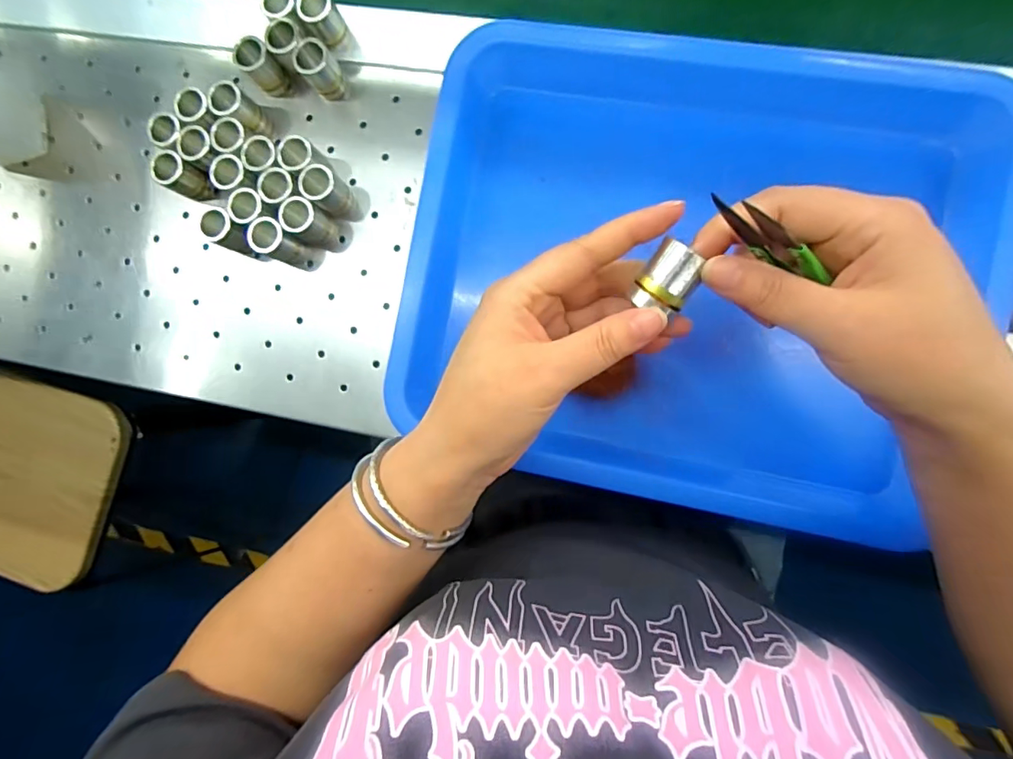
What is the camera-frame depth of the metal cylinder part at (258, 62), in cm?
34.0
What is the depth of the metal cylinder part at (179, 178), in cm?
34.4
